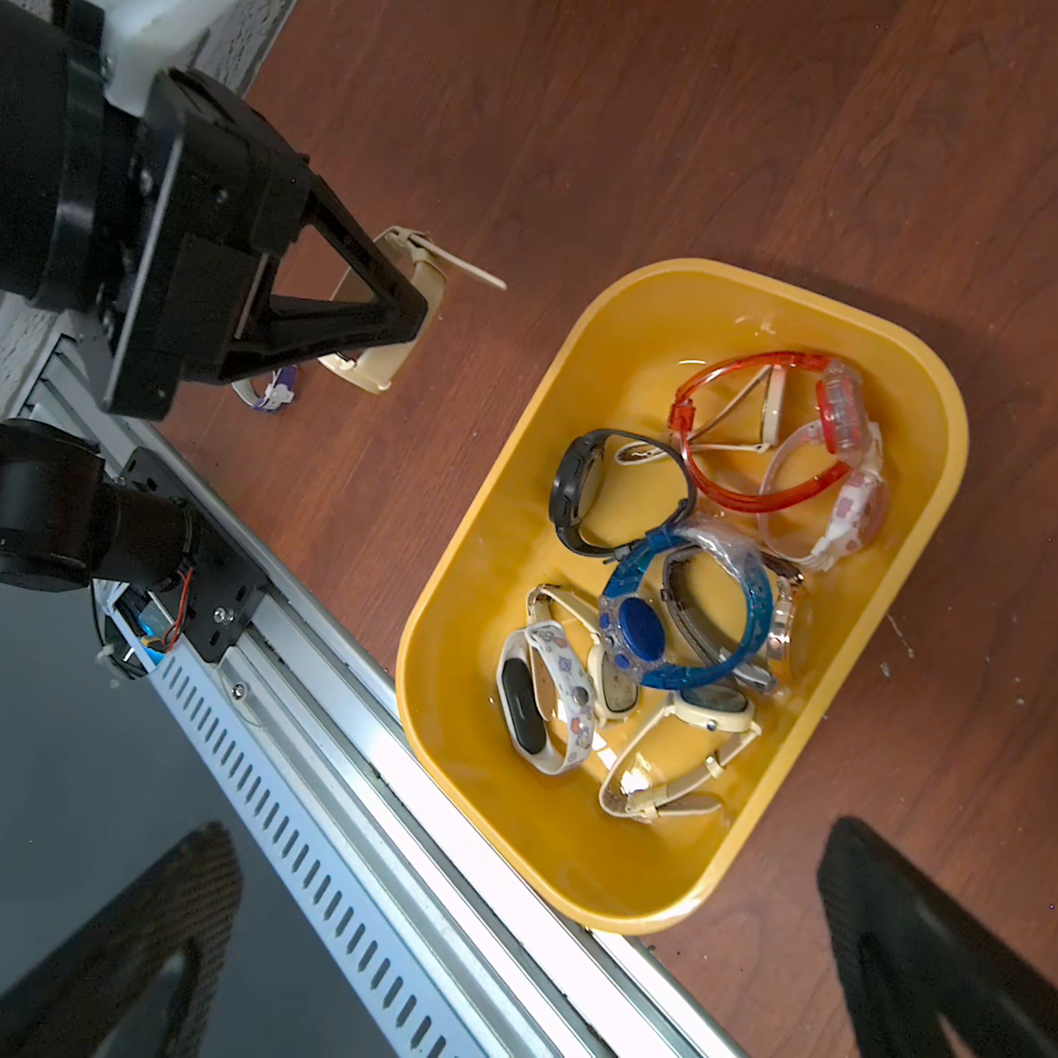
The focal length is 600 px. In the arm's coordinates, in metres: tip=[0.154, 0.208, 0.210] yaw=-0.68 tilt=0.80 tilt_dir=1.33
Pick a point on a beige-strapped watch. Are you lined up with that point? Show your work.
Beige-strapped watch: at (711, 707)
Spot straight below the gripper: (707, 743)
Gap right in the picture ≈ 0.006 m
Gap up in the picture ≈ 0.016 m
Picture right, in the arm's axes = (cos(yaw), sin(yaw)) = (cos(-0.68), sin(-0.68)) = (0.778, -0.629)
Picture up, in the arm's axes = (-sin(yaw), cos(yaw)) = (0.629, 0.778)
Move = gap right * picture right + gap up * picture up = 0.006 * (0.778, -0.629) + 0.016 * (0.629, 0.778) = (0.015, 0.009) m
Target = tip + move = (0.154, 0.208) + (0.015, 0.009) = (0.169, 0.217) m
Length of the move = sqrt(0.015^2 + 0.009^2) = 0.017 m
Lined up (within 0.02 m)? 0.017 < 0.02, so yes
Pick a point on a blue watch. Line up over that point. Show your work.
Blue watch: at (634, 629)
Spot straight below the gripper: (707, 743)
Gap right in the picture ≈ -0.027 m
Gap up in the picture ≈ 0.048 m
Picture right, in the arm's axes = (cos(yaw), sin(yaw)) = (cos(-0.68), sin(-0.68)) = (0.778, -0.629)
Picture up, in the arm's axes = (-sin(yaw), cos(yaw)) = (0.629, 0.778)
Move = gap right * picture right + gap up * picture up = -0.027 * (0.778, -0.629) + 0.048 * (0.629, 0.778) = (0.009, 0.054) m
Target = tip + move = (0.154, 0.208) + (0.009, 0.054) = (0.163, 0.262) m
Length of the move = sqrt(0.009^2 + 0.054^2) = 0.055 m
Lined up to begin with (within 0.02 m)? 0.055 >= 0.02, so no
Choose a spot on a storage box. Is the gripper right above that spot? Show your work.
Storage box: at (628, 875)
Spot straight below the gripper: (707, 743)
Gap right in the picture ≈ -0.031 m
Gap up in the picture ≈ -0.047 m
Picture right, in the arm's axes = (cos(yaw), sin(yaw)) = (cos(-0.68), sin(-0.68)) = (0.778, -0.629)
Picture up, in the arm's axes = (-sin(yaw), cos(yaw)) = (0.629, 0.778)
Move = gap right * picture right + gap up * picture up = -0.031 * (0.778, -0.629) + (-0.047) * (0.629, 0.778) = (-0.054, -0.017) m
Target = tip + move = (0.154, 0.208) + (-0.054, -0.017) = (0.100, 0.191) m
Length of the move = sqrt((-0.054)^2 + (-0.017)^2) = 0.057 m
Lined up (within 0.02 m)? 0.057 >= 0.02, so no
